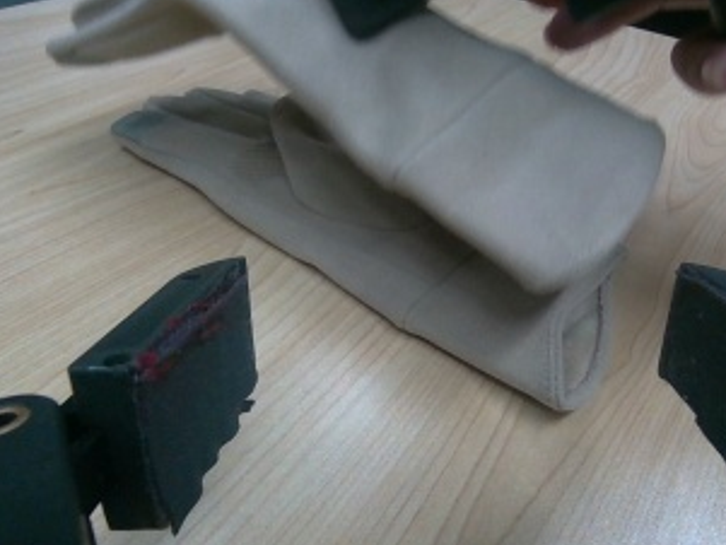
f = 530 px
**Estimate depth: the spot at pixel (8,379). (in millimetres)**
166 mm

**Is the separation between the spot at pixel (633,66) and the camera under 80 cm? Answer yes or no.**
yes

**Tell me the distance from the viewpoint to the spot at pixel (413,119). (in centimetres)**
15.9 cm

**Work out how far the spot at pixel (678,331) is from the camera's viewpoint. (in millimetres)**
89 mm

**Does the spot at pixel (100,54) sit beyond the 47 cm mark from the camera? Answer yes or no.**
no

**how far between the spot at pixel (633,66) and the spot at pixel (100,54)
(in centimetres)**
32.3 cm

